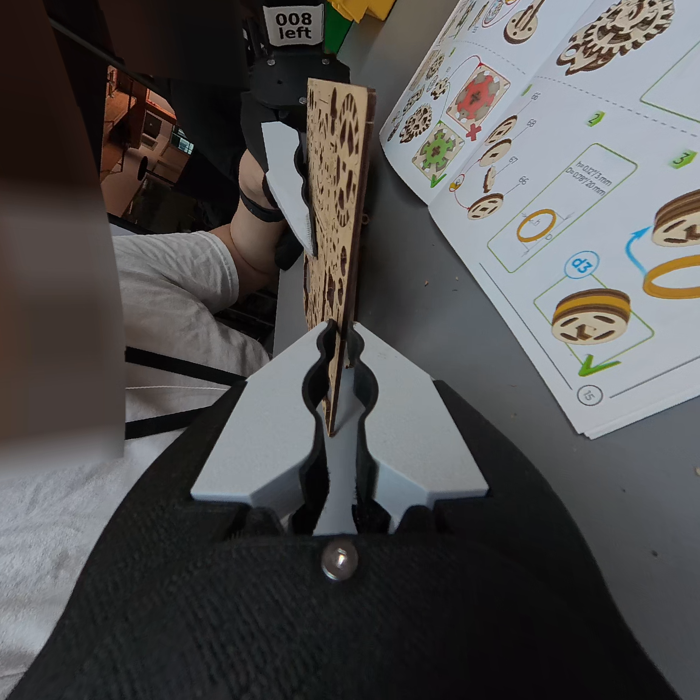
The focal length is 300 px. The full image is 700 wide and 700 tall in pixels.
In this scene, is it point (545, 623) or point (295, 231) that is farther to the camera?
point (295, 231)

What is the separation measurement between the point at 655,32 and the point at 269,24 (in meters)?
0.218

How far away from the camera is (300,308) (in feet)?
1.094

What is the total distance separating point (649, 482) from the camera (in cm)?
8.0

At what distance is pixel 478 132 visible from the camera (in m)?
0.165

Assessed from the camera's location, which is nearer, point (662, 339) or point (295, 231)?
point (662, 339)

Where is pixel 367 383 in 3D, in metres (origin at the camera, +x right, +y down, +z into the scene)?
(0.005, 0.011, 0.100)

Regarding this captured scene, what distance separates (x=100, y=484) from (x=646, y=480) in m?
0.327

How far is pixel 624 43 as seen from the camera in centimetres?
11.2

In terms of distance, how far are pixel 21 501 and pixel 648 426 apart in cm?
35.3

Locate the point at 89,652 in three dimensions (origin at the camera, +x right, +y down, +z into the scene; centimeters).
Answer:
(-3.6, 4.1, 4.1)

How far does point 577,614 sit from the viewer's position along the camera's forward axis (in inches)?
1.90

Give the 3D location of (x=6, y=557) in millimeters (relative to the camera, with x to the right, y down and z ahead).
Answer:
(-225, 135, 197)

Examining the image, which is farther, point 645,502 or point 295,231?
point 295,231

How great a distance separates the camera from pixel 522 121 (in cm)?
14.0

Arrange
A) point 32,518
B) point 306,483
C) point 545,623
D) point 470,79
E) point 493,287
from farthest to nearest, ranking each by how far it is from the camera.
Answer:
point 32,518 → point 470,79 → point 493,287 → point 306,483 → point 545,623

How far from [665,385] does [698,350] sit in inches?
0.43

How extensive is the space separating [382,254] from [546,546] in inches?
7.71

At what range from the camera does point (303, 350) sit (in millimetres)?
110

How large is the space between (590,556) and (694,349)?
63 mm

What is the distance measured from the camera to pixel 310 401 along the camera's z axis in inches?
3.72

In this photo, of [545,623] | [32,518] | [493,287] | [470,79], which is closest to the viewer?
[545,623]

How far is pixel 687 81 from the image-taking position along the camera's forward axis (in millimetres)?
95
